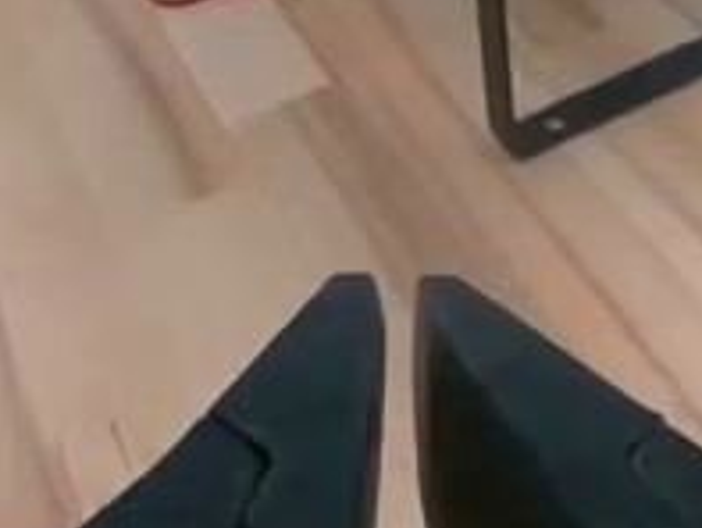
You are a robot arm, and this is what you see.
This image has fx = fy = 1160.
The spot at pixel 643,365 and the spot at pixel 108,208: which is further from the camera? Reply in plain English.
The spot at pixel 108,208, by depth.

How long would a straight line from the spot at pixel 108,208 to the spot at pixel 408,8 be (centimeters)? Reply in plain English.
That's roughly 13.6 cm.

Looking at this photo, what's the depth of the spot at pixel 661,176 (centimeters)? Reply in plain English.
Estimated at 36.3 cm.

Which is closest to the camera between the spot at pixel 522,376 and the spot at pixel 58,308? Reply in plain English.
The spot at pixel 522,376, it seems.

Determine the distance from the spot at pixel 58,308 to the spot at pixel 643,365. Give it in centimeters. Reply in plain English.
~17.8 cm

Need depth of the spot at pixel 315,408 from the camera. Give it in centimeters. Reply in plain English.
The depth is 7.7 cm.

